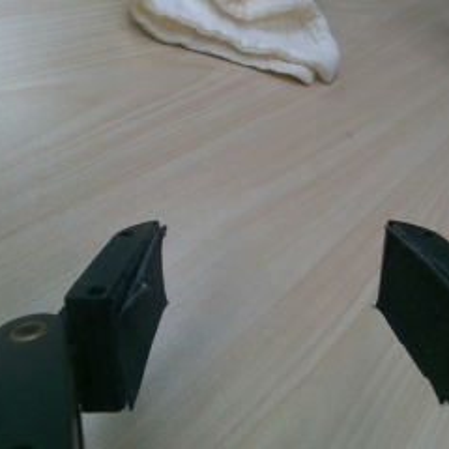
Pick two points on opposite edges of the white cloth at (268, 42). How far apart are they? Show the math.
True size ~ 11.6 cm
Edges: (165, 42), (333, 42)
Size in the image = 333 - 165 = 168 px
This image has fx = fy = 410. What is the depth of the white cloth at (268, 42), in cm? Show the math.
Distance from the camera = focal length * true size / size in the image = 410 * 11.6 / 168 = 28.3 cm
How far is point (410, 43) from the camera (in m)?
0.36
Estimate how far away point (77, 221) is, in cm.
16.2
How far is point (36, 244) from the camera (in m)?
0.15
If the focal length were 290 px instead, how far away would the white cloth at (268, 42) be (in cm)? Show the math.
Distance from the camera = focal length * true size / size in the image = 290 * 11.6 / 168 = 20.0 cm
